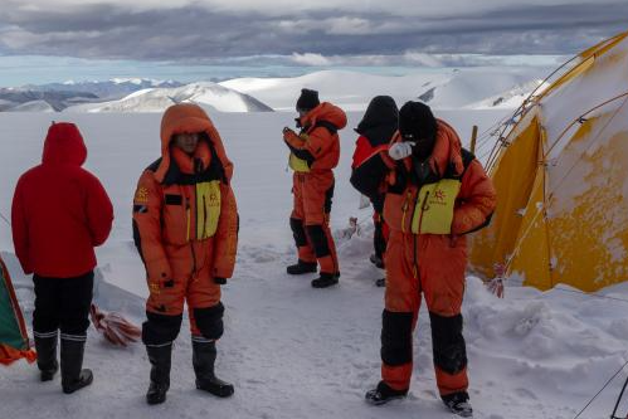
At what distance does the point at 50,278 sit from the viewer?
4794 mm

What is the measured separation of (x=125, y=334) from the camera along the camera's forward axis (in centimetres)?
592

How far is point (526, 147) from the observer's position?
786 centimetres

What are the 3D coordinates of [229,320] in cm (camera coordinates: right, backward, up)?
(-79, -676, -103)

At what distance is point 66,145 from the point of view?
4715mm

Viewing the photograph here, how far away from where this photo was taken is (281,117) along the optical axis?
78208 mm

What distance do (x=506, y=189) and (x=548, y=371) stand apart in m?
2.83

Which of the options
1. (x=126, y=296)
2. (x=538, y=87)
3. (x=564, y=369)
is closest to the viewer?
(x=564, y=369)

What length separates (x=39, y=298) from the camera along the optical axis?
4.89 meters

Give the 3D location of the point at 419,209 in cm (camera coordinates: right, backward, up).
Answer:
(63, -457, 0)

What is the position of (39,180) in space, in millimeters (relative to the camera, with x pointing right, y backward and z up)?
(-1831, -4686, 192)

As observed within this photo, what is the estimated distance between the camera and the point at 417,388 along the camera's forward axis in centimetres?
522

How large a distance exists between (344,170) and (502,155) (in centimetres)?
1543

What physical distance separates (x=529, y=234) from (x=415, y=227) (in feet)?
10.9

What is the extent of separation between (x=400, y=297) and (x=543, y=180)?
338cm

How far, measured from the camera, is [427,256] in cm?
464

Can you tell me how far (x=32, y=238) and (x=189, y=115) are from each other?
138 cm

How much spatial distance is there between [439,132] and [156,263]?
1.94 m

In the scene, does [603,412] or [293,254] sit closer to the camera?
[603,412]

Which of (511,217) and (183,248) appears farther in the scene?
(511,217)

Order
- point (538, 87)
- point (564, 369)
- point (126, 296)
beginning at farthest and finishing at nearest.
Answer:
point (538, 87) > point (126, 296) > point (564, 369)

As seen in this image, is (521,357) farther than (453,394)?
Yes

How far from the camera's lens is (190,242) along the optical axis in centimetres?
455
